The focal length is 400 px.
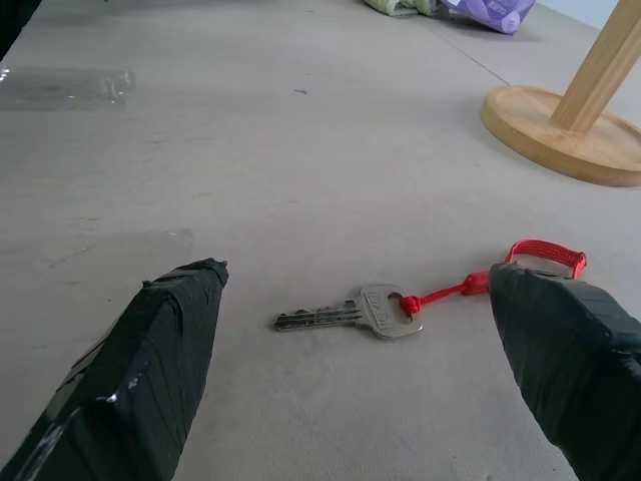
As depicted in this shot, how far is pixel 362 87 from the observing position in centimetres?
29.8

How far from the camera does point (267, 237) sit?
165 mm

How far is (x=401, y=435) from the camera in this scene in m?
0.11

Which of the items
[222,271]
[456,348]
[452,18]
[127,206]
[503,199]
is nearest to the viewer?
[222,271]

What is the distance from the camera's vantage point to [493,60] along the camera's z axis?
0.41m

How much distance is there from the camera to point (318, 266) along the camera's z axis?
0.517 feet

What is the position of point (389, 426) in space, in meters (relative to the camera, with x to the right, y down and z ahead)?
(0.022, 0.054, 0.114)

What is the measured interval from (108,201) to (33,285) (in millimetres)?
48

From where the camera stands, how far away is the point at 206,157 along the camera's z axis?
20.2 centimetres

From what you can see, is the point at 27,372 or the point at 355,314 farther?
the point at 355,314

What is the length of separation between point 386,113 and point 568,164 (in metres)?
0.12

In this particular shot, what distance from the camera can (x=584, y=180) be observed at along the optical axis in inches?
9.84

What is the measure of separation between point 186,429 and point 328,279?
8.6 centimetres

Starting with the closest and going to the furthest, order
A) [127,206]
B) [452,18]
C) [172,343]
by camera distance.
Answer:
[172,343] → [127,206] → [452,18]

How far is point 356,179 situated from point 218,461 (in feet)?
0.48

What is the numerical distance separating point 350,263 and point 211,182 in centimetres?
7.8

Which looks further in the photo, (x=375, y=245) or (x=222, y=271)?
(x=375, y=245)

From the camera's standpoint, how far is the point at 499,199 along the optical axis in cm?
21.3

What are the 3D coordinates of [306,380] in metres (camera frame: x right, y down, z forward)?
(-0.003, 0.043, 0.122)

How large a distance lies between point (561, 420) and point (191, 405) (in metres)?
0.07

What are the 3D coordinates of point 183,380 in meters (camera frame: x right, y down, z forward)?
(-0.025, 0.026, 0.074)

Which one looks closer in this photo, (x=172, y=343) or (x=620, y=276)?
(x=172, y=343)

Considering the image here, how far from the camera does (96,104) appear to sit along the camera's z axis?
0.733 feet
